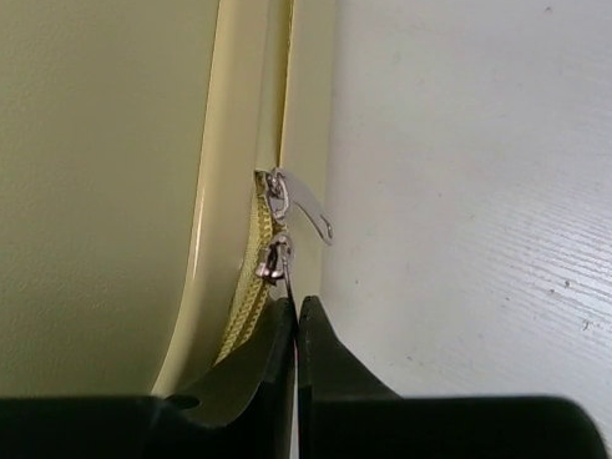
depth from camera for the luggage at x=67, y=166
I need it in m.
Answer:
0.116
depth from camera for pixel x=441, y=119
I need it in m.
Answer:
0.251
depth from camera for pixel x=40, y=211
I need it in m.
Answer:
0.112
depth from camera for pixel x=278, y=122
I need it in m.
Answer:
0.165
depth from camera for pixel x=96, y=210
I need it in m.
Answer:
0.120
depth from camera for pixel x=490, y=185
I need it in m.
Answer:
0.234
